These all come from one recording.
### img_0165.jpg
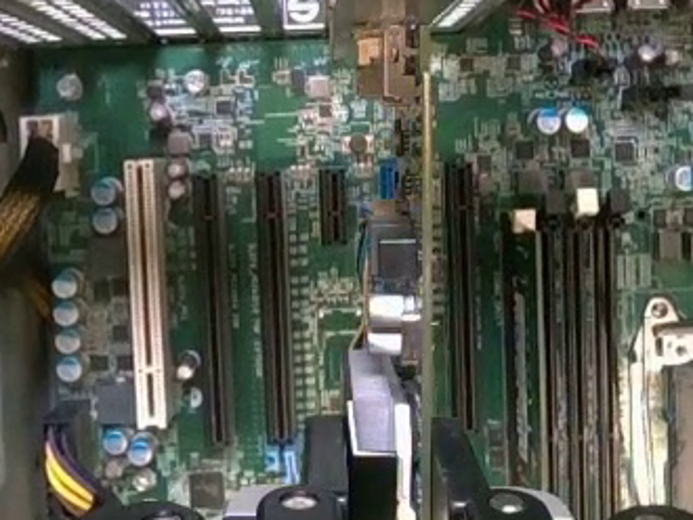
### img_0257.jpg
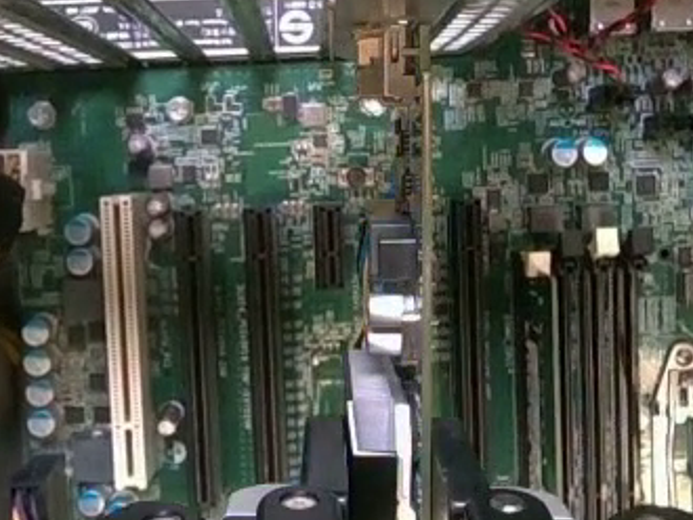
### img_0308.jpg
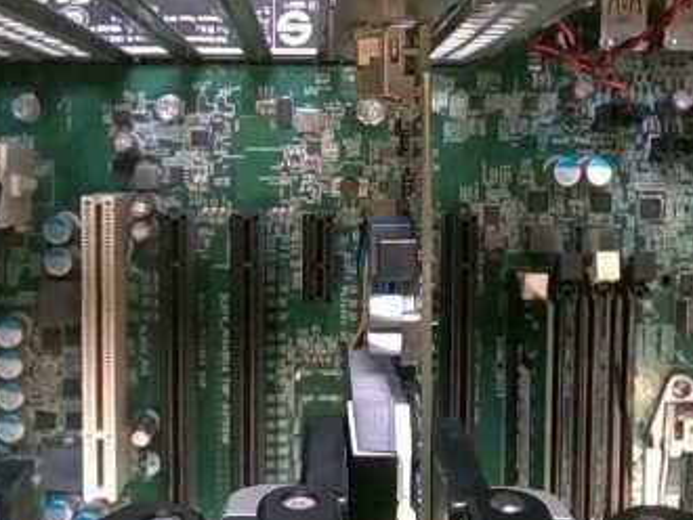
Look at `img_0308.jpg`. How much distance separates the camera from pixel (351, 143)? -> I'd estimate 23.9 centimeters.
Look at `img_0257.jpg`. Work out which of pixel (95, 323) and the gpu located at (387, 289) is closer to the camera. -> the gpu located at (387, 289)
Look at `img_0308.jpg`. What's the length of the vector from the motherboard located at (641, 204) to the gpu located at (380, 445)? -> About 14.6 centimeters, straight-line.
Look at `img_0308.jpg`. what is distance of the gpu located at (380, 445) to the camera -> I'd say 13.2 centimeters.
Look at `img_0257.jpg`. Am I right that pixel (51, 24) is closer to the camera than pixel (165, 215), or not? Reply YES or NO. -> YES
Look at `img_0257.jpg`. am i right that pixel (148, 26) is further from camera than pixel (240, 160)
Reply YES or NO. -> NO
